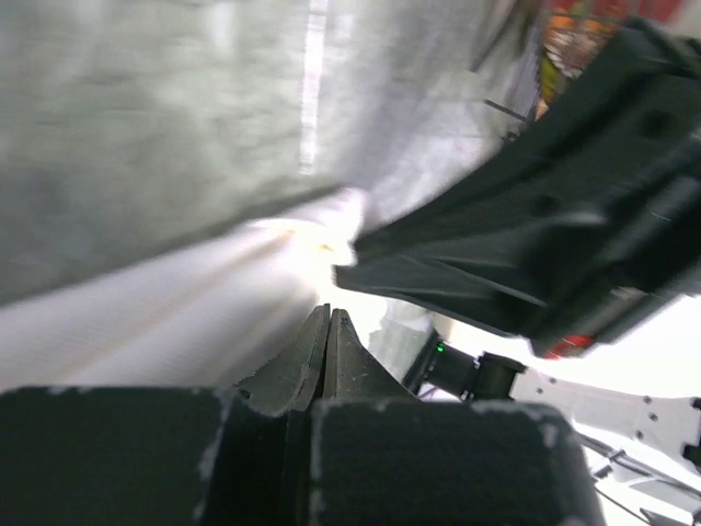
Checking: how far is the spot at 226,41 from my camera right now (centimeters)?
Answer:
9.3 centimeters.
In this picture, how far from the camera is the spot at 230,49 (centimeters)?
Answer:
Depth: 9.5 centimeters.
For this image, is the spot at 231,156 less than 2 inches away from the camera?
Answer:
no
